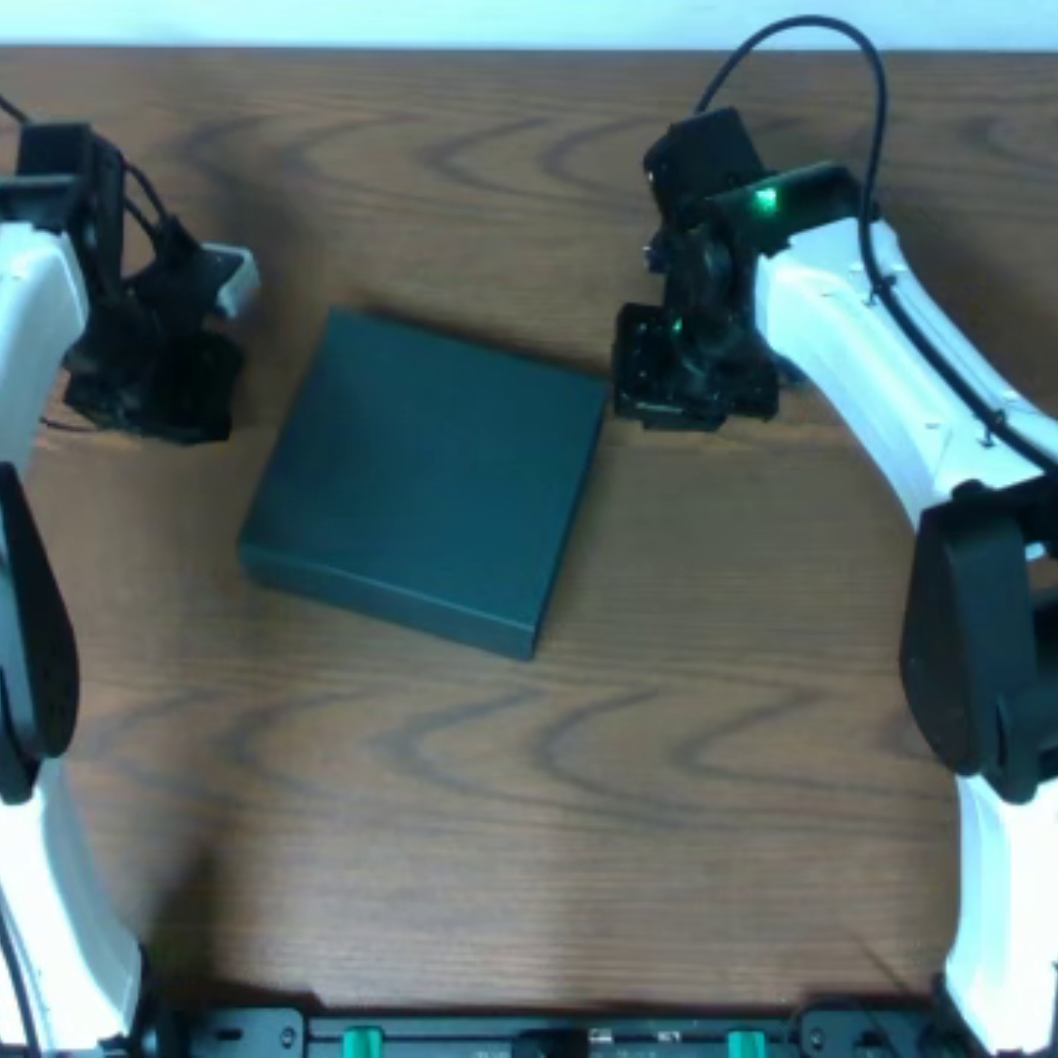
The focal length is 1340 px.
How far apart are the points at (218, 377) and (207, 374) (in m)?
0.009
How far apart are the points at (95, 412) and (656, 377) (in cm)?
34.7
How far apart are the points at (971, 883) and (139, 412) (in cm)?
53.3
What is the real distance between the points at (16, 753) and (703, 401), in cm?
45.3
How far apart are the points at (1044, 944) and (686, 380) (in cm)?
36.1
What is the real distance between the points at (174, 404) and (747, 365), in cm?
34.1
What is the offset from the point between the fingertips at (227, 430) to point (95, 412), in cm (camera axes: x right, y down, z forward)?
-6.5, -0.5, -7.9
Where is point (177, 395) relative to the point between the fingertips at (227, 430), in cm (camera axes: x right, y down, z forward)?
-0.8, -1.4, -10.1
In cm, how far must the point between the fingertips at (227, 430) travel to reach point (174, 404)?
10.3
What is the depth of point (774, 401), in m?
0.826
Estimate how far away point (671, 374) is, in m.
0.804
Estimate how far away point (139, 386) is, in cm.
78.3
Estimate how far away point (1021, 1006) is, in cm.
64.7
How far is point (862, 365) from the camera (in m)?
0.582
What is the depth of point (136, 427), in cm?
82.2
